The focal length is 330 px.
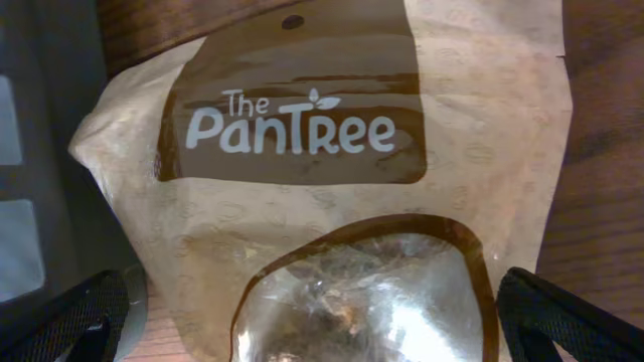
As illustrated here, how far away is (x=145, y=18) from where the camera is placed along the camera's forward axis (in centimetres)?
13.8

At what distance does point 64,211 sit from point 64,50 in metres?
0.057

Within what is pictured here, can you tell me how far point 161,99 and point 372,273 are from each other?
7.8cm

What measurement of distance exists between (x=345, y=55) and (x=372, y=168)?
0.033 meters

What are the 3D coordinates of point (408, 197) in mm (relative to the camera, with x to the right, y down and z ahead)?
(22, 5, 82)

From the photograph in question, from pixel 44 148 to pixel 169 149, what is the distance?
0.146ft

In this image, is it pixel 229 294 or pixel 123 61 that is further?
pixel 123 61

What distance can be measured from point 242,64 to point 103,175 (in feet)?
0.170

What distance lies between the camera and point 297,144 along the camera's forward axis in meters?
0.084

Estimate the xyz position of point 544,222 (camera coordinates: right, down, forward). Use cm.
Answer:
(6.5, 1.2, 9.4)

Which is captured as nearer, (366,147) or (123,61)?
(366,147)

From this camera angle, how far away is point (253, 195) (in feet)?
0.272

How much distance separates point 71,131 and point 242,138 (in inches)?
2.70

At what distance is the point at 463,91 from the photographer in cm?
8.7

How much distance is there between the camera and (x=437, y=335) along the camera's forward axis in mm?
83

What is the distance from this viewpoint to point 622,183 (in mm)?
95

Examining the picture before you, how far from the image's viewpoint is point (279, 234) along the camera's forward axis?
0.082 metres

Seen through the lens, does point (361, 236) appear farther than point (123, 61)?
No

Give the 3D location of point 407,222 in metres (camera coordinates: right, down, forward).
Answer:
(0.022, 0.011, 0.081)

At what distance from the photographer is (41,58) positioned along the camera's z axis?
104mm

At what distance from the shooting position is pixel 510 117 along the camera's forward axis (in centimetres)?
8.8
